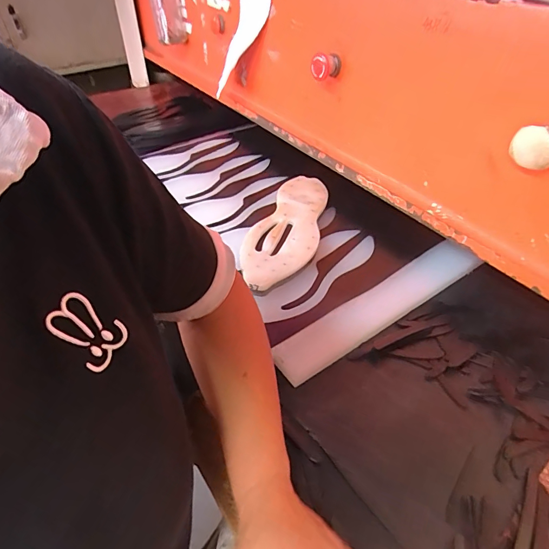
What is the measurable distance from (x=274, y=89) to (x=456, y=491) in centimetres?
73.0

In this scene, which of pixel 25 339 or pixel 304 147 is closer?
pixel 25 339

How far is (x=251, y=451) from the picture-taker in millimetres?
319

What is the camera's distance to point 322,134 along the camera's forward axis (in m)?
0.73

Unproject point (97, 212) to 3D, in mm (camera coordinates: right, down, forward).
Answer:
(-99, -35, 217)

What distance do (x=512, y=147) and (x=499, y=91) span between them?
0.07m

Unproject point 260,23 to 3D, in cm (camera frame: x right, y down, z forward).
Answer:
(-2.6, -46.6, 72.2)

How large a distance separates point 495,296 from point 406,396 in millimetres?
218

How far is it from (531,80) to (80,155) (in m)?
0.43

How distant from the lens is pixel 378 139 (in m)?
0.65

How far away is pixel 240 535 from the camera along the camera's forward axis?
11.45 inches

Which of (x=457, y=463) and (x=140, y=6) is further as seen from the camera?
(x=140, y=6)

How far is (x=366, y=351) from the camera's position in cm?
48.5

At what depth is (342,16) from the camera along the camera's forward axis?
566mm

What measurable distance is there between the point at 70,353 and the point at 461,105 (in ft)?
1.78

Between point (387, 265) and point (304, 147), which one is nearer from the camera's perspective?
point (387, 265)

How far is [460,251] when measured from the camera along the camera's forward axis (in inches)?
23.06

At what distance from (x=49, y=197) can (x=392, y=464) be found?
0.38 m

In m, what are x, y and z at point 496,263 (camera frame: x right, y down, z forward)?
(0.283, -0.013, 0.496)

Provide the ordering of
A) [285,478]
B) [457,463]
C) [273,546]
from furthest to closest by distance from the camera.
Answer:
[457,463], [285,478], [273,546]

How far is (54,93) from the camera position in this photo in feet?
0.69

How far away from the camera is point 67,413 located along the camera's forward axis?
186 mm

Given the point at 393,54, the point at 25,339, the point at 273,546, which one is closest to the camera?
the point at 25,339
